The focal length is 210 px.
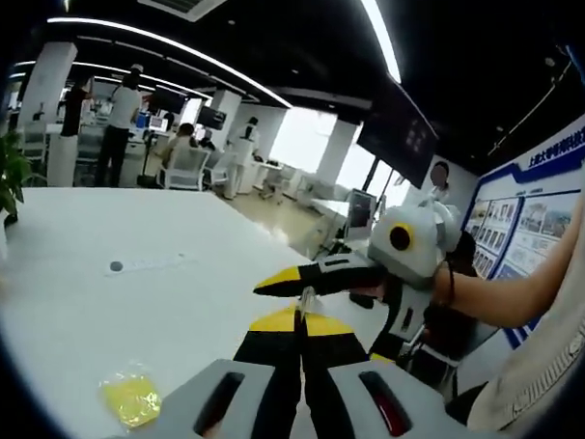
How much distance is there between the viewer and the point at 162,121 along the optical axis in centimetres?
259.8

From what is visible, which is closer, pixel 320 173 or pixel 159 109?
pixel 159 109

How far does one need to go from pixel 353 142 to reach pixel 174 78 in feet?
19.814

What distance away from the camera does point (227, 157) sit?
3.006 metres

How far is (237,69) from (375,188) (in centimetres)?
419.3

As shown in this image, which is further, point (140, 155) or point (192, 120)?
point (192, 120)

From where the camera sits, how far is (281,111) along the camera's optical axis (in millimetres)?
5652

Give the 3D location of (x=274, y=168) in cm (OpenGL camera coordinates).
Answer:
(-43.9, 124.3, -486.9)

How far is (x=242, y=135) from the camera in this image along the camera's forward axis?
3.280m

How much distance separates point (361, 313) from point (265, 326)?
0.637 metres

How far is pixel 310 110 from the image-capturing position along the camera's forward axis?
5.264 metres

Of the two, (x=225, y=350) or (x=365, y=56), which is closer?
(x=225, y=350)

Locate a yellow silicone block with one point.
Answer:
(131, 398)

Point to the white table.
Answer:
(102, 302)

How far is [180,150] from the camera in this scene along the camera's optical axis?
6.700ft

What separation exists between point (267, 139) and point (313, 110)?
5.334ft

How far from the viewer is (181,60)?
3483 mm

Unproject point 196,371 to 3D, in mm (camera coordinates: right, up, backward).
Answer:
(-170, -267, -254)

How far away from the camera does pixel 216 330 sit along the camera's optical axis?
0.367 metres
